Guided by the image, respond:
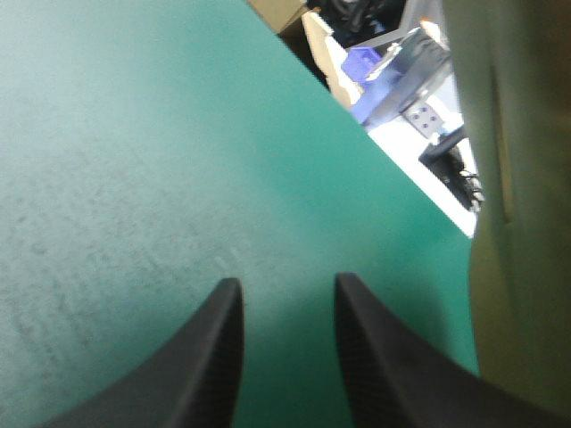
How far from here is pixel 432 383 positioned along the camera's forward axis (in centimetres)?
6.8

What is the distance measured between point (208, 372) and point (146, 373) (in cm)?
1.0

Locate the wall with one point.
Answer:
[522, 268]

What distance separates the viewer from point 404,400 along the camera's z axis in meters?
0.06

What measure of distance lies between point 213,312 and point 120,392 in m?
0.03

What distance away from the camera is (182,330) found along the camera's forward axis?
89 mm

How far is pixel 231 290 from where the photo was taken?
107 mm

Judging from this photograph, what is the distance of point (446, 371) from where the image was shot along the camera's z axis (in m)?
0.07

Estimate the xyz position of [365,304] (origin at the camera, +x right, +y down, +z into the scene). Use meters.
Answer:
(0.018, 0.025, 0.097)

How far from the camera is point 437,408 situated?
0.200 feet

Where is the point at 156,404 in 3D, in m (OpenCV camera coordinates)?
(-0.018, 0.031, 0.064)

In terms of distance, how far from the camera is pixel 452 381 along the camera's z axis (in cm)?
6.9

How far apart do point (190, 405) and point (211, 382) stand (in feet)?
0.04

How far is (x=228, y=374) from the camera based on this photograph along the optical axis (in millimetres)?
97
